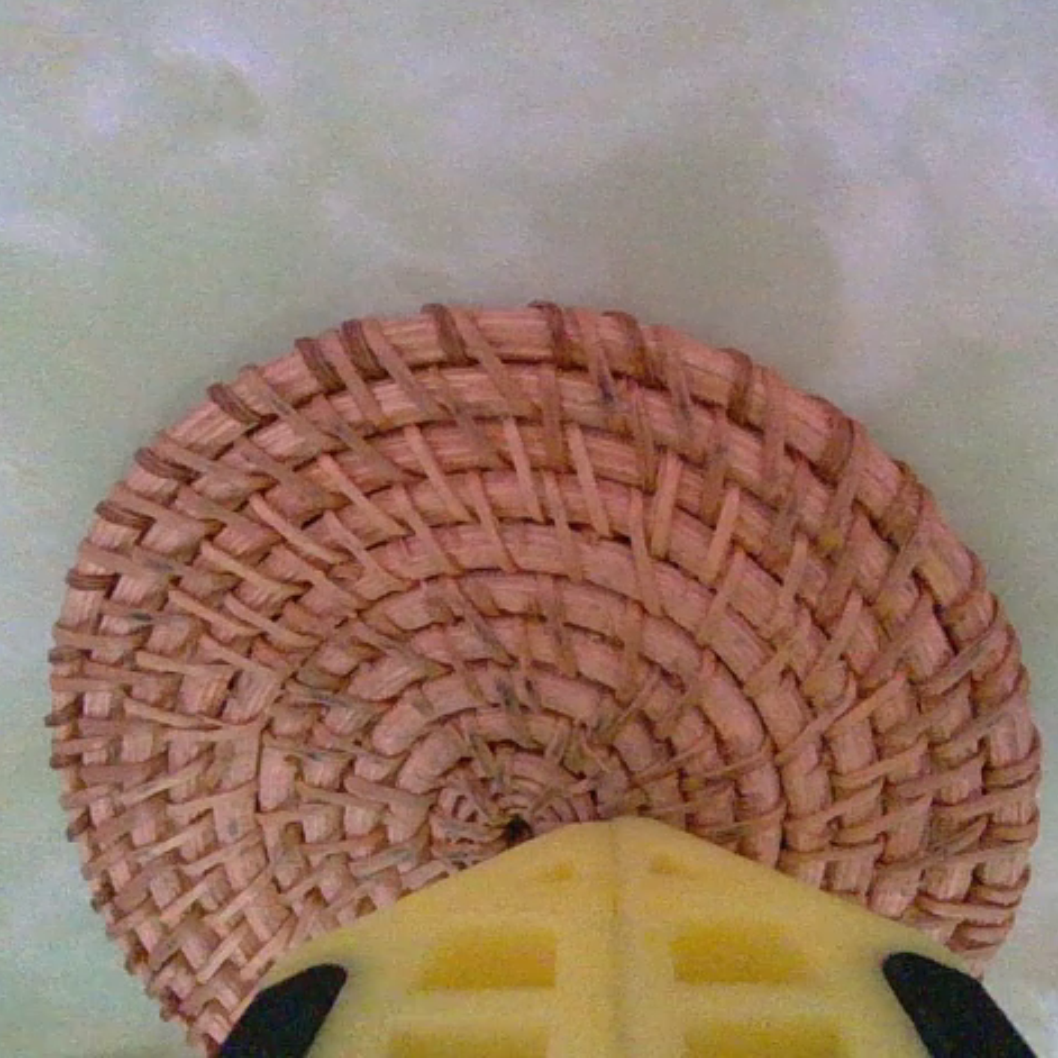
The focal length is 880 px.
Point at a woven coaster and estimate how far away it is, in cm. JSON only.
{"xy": [468, 580], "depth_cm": 8.5}
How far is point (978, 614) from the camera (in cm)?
8.1
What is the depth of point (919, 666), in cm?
8.2
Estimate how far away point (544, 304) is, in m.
0.082
